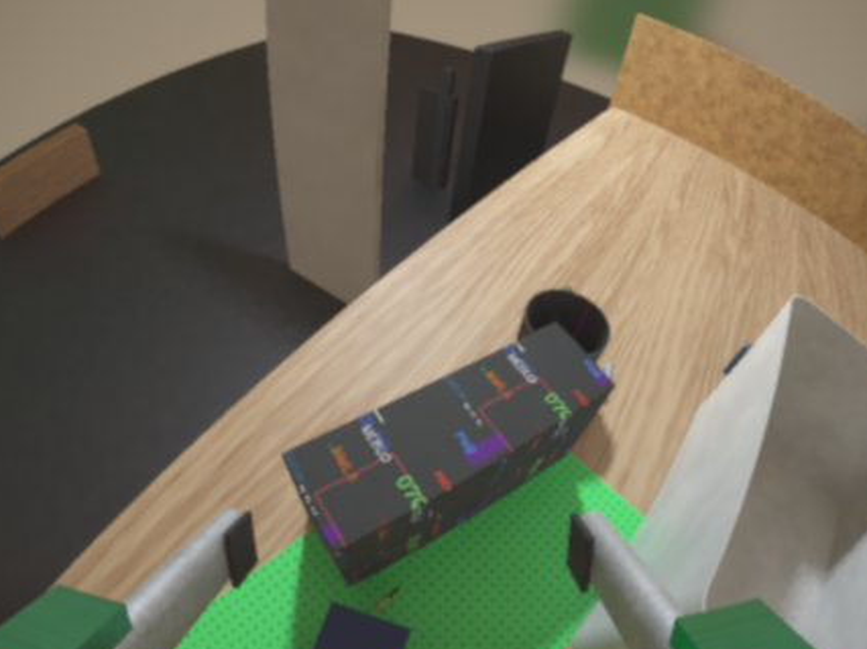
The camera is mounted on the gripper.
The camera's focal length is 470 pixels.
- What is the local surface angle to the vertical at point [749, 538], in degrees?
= 90
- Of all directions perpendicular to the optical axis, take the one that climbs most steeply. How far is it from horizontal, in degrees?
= 42
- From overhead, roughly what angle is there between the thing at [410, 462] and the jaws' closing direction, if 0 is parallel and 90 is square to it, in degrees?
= 33
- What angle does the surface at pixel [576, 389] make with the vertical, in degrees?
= 90
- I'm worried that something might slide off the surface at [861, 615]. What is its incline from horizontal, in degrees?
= 90
